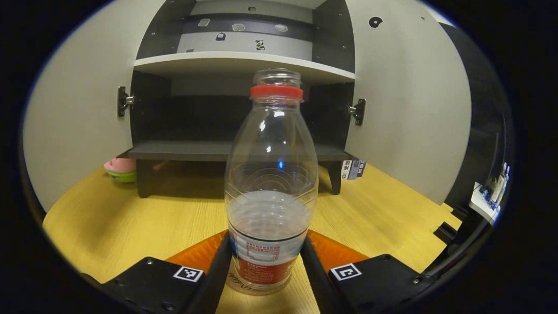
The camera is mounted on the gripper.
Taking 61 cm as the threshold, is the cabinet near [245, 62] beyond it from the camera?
No.
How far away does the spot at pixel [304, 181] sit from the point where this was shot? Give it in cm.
8.4 cm.
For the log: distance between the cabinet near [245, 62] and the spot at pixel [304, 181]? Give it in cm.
29.1 cm.
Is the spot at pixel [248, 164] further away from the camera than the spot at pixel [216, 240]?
No.
